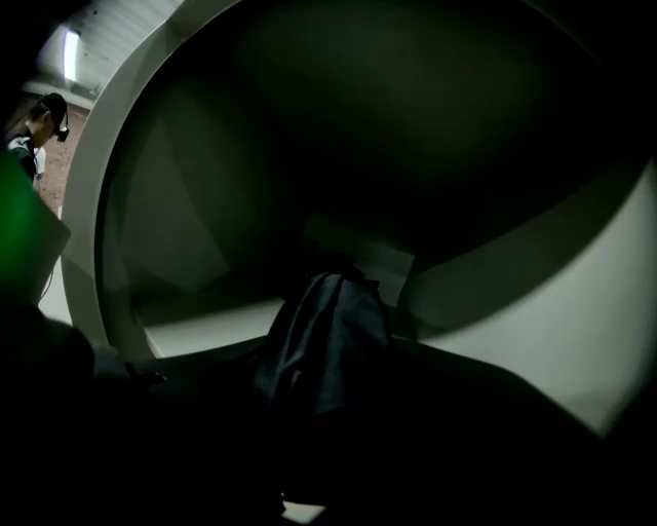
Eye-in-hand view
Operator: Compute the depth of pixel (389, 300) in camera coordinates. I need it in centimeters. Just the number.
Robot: 36.5
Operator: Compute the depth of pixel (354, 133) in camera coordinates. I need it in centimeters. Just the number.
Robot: 15.1
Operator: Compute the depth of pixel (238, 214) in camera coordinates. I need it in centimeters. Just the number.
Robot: 17.4
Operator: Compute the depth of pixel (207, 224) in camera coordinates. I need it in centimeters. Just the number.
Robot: 13.5
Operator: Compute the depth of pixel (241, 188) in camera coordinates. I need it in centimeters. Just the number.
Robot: 16.4
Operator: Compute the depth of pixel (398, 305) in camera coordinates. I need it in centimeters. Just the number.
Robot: 34.6
